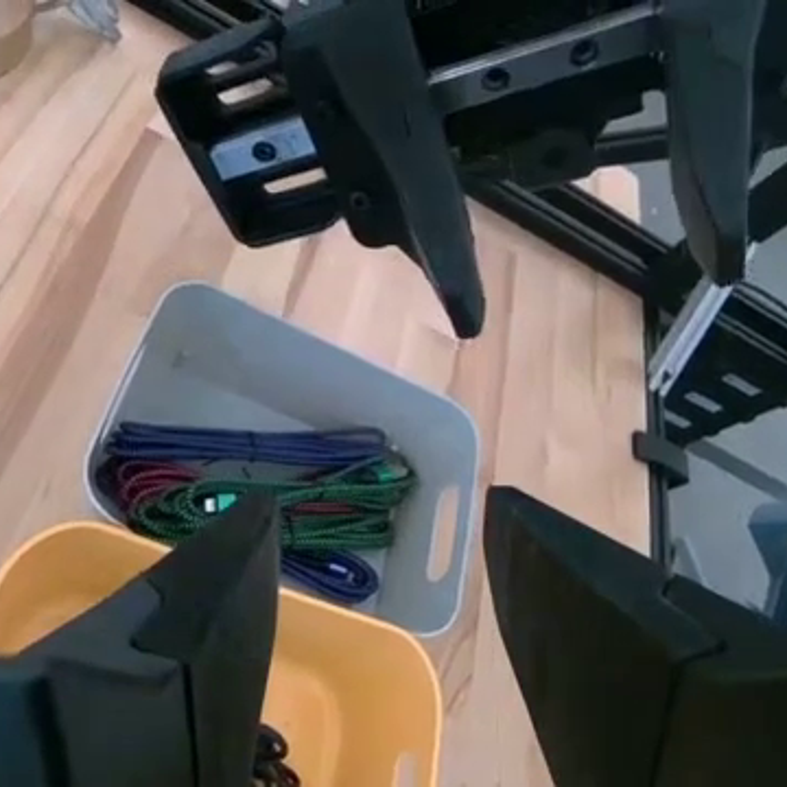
Query: What's the approach distance from the fingertips to the grey bin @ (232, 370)? Answer in a sentence.
Result: The grey bin lies ahead of the gripper tips, along the gripper axis, by 12.0 in.
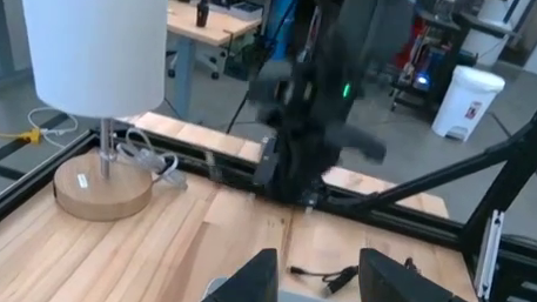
Query: What's the approach distance from the fingertips to the lamp? Answer in a sentence.
Result: The lamp lies ahead of the gripper tips, along the gripper axis, by 13.8 in.
